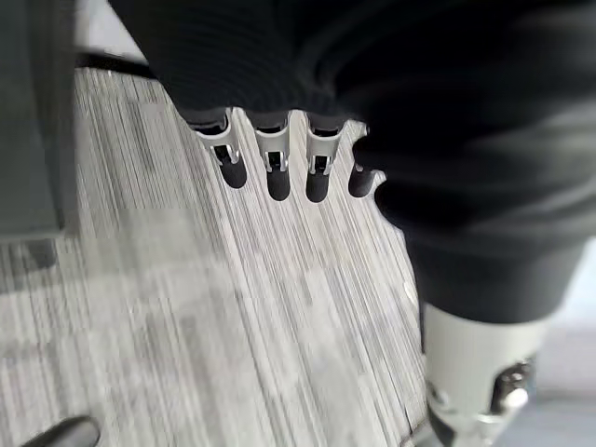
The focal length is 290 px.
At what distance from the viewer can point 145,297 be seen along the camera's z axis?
550mm

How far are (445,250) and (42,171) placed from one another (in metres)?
0.282

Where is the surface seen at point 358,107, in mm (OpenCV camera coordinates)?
(13, -31, 68)

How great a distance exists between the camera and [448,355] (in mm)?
91

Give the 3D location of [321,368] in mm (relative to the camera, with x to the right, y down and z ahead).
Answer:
(48, 321, 741)

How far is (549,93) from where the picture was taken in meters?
0.046

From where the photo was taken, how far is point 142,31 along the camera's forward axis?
2.69 inches

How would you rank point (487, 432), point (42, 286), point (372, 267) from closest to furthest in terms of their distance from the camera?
point (487, 432), point (42, 286), point (372, 267)

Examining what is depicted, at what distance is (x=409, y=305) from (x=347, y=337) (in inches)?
13.08

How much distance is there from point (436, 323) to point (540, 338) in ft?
0.082

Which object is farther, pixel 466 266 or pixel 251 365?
pixel 251 365

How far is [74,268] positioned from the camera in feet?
1.636

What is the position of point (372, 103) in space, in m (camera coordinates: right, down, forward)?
(0.015, -0.030, 0.063)

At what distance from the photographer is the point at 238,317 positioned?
651 millimetres

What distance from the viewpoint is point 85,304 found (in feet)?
1.613

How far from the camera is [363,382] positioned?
31.81 inches

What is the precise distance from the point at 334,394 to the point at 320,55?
0.804 metres

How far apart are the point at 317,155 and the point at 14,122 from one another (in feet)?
0.604

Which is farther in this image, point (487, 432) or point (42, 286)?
point (42, 286)

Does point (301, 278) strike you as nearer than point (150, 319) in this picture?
No

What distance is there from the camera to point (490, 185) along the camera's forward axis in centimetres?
5.5

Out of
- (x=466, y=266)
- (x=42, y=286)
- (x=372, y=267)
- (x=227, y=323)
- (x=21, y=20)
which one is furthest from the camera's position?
(x=372, y=267)

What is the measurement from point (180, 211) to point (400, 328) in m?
0.771
